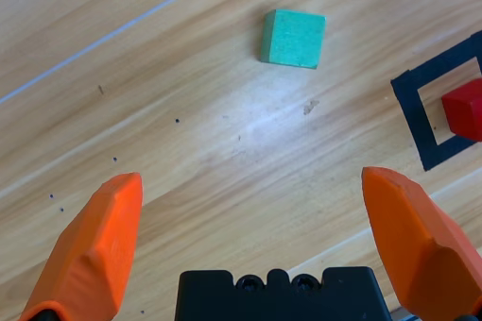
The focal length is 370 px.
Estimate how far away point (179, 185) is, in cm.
35.2
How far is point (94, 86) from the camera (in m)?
0.319
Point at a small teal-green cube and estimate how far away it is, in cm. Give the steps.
Pixel: (292, 39)
Opposite edges: (287, 65), (296, 11)
Size in the image = √((296 - 287)² + (65 - 11)²) = 55 px
True size ≈ 4.0 cm
Distance = focal length × true size / size in the image = 370 × 4.0 / 55 = 26.9 cm
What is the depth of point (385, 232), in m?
0.119
